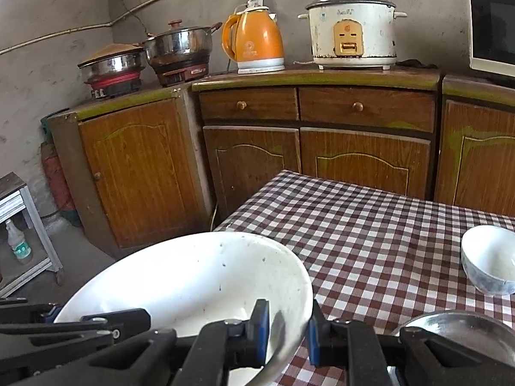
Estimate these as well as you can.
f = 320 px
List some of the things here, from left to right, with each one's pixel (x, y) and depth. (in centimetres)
- clear plastic bottle: [21, 249], 102.8 cm
- stainless steel bowl: [93, 71], 105.7 cm
- wooden cabinet: [140, 162], 104.4 cm
- stainless steel pot: [179, 44], 103.5 cm
- wooden cabinet: [241, 159], 103.2 cm
- orange electric kettle: [250, 37], 90.7 cm
- wooden cabinet: [398, 164], 78.4 cm

